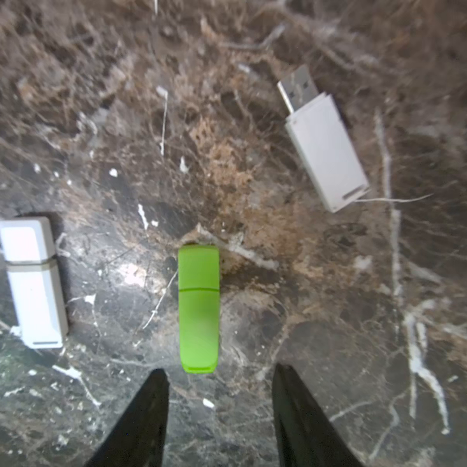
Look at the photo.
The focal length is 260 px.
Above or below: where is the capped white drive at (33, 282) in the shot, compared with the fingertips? Above
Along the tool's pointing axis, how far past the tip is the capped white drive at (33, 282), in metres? 0.028 m
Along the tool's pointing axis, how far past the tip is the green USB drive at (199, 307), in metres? 0.029 m
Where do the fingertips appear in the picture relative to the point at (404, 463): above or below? Above
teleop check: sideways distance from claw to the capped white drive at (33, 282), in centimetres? 8.2 cm to the left
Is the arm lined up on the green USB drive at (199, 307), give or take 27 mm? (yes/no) Yes
